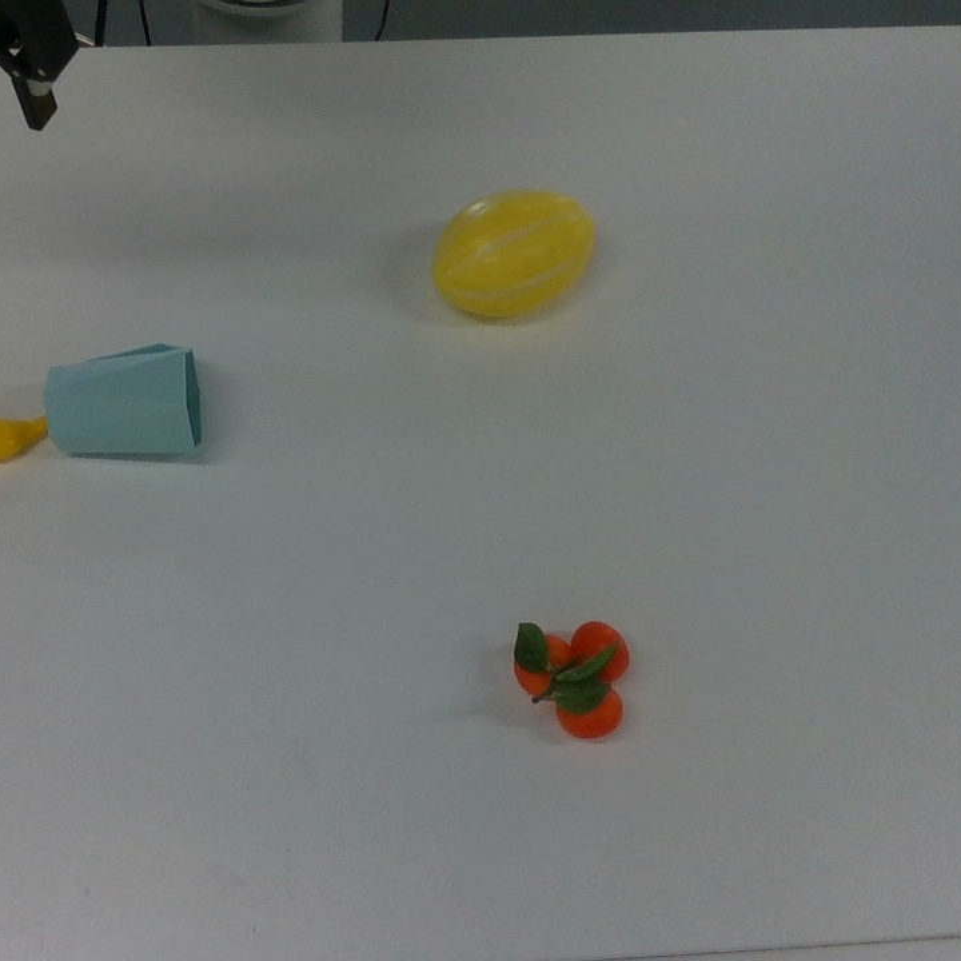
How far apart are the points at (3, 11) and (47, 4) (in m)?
0.02
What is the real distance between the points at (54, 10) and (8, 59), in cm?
3.7
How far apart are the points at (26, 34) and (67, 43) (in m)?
0.03
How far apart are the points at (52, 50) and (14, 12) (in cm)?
3.6
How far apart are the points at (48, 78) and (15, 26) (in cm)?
3.2
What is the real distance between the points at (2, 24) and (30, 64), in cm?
2.7
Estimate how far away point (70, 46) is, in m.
0.64
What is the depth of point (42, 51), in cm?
61.8
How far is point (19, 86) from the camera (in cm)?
65.0
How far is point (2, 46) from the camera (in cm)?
63.0
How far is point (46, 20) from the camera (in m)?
0.61
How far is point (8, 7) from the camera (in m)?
0.60
